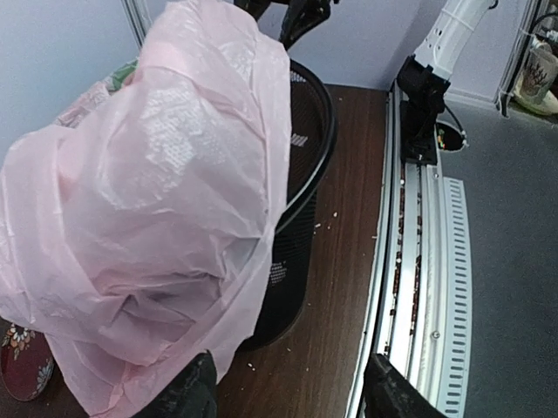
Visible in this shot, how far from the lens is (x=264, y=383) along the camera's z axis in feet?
1.03

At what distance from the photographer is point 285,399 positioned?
30.1cm

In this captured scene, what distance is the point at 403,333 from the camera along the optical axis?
0.33m

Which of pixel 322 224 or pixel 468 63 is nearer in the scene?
pixel 322 224

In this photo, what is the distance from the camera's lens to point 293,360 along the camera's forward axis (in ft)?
1.08

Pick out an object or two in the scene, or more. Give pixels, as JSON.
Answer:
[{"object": "dish", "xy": [21, 370]}, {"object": "bag", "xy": [158, 219]}]

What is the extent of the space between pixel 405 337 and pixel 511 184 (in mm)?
368

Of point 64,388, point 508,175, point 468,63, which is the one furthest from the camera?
point 468,63

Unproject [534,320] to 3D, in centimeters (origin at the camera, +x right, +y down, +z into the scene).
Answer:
(35.8, 14.9, 30.2)

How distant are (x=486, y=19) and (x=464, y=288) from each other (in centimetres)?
58.8

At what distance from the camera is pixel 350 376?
1.015 ft

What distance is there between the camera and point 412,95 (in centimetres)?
43.8

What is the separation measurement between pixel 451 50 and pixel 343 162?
10.79 inches

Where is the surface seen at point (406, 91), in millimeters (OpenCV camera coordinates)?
(209, -220, 448)

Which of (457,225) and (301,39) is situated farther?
(301,39)

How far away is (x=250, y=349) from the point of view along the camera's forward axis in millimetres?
338

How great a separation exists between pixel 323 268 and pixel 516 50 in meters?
0.68

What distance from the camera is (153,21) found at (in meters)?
0.67
